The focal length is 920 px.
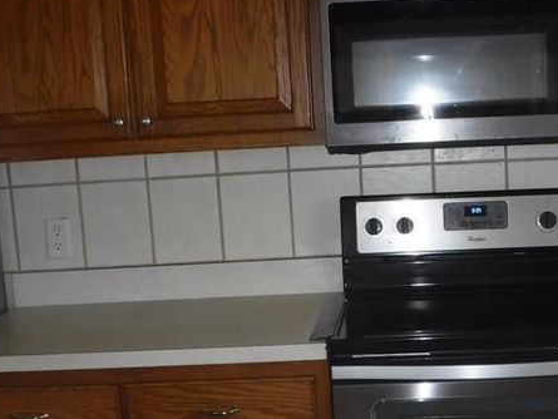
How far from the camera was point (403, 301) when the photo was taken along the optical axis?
2.42 metres

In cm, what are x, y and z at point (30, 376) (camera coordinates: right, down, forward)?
(-57, 39, 216)

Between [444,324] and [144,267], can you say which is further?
[144,267]

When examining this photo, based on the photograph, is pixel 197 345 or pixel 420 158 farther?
pixel 420 158

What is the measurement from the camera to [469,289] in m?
2.46

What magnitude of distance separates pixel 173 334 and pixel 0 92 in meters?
0.75

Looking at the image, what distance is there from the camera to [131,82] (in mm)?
2345

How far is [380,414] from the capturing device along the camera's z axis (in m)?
2.02

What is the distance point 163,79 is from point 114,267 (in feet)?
2.02

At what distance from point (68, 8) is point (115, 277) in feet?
2.49

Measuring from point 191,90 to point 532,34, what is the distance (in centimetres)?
83

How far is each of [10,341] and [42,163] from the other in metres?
0.59

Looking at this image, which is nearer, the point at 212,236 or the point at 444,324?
the point at 444,324

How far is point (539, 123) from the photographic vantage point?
2.14m

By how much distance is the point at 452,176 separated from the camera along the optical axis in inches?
99.4

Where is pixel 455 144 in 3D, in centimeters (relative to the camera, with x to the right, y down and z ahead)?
(42, -15, 219)

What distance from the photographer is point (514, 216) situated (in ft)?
8.05

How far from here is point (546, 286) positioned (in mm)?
2444

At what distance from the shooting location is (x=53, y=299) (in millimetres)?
2696

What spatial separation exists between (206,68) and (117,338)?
691 mm

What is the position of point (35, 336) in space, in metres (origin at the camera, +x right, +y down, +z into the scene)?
(-0.60, 0.32, 2.32)
